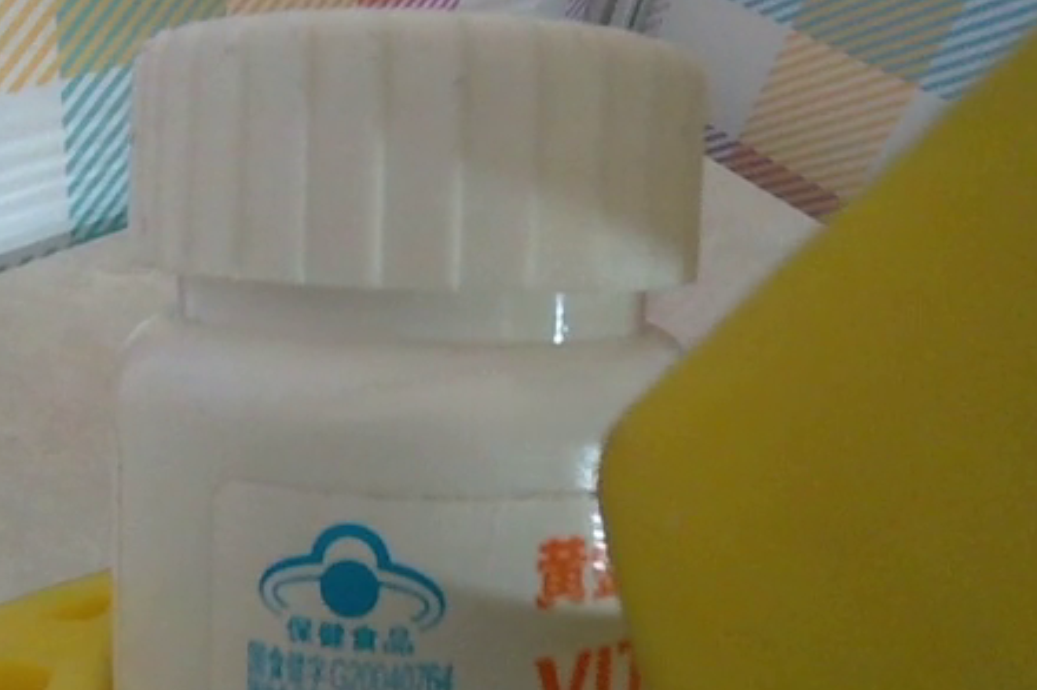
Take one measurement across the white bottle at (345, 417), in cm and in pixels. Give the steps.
Real size ~ 2.9 cm
Edges: (119, 405), (604, 432)
Size in the image = sqrt((604 - 119)**2 + (432 - 405)**2) = 486 px
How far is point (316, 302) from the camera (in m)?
0.05
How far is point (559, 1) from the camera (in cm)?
65.0
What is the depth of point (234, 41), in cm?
5.2
